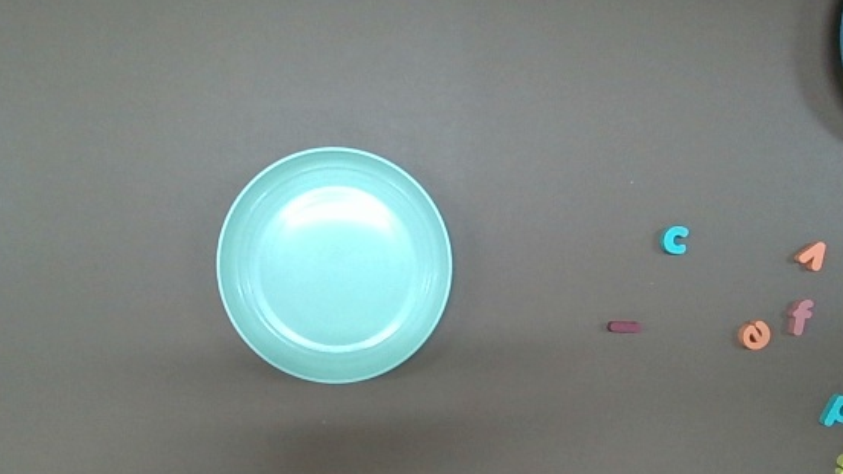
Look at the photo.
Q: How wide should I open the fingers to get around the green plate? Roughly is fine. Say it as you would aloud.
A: Twenty centimetres
